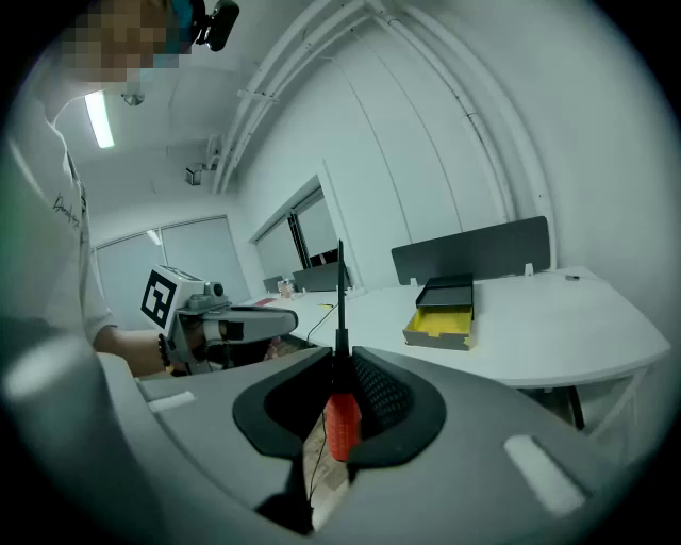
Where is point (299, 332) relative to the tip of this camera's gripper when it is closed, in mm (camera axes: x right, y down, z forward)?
(-214, 277, 686)

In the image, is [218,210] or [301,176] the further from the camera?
[218,210]

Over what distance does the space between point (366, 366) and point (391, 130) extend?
1197 millimetres

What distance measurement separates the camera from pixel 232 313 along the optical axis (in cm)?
15.7

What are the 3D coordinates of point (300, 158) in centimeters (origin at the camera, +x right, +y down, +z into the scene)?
(-39.6, -107.1, 133.8)

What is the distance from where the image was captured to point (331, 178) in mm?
1191

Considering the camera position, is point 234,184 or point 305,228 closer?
point 305,228

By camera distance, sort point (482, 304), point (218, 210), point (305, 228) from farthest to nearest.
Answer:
point (218, 210) > point (305, 228) > point (482, 304)

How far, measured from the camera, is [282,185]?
1.631 meters

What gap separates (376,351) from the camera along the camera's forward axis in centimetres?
9.5

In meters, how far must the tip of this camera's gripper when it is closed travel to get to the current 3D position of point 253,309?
0.150

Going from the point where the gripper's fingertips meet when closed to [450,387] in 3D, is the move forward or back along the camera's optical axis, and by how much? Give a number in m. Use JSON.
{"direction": "back", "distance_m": 0.059}

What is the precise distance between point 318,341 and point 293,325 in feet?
1.781

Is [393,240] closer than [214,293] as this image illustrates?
No

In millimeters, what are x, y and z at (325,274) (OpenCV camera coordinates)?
(-149, 41, 1415)

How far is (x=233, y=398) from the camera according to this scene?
4.2 cm

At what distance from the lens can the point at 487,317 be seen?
0.414 metres

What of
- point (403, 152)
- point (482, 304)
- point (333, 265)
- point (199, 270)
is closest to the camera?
point (482, 304)

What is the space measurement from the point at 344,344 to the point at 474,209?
0.957 meters

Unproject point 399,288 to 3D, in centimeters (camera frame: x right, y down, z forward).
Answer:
(35.7, 12.1, 95.9)

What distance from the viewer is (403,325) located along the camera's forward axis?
1.882ft

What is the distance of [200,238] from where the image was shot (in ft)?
7.131

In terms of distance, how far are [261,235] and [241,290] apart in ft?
3.359

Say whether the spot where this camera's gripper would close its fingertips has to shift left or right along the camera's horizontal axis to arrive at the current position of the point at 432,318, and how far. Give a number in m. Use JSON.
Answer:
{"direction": "right", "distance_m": 0.340}

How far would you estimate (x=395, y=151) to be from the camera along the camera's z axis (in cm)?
83.0

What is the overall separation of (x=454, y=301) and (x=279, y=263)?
7.692 ft

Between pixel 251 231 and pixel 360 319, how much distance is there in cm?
260.7
